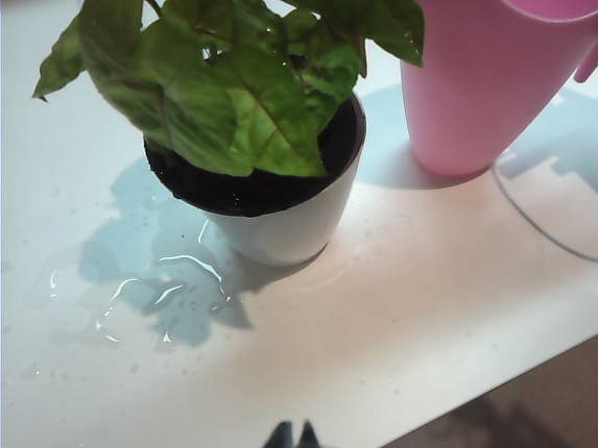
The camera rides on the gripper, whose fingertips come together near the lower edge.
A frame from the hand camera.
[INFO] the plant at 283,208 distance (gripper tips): 19 cm
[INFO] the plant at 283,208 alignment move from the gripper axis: left: 3 cm / down: 3 cm
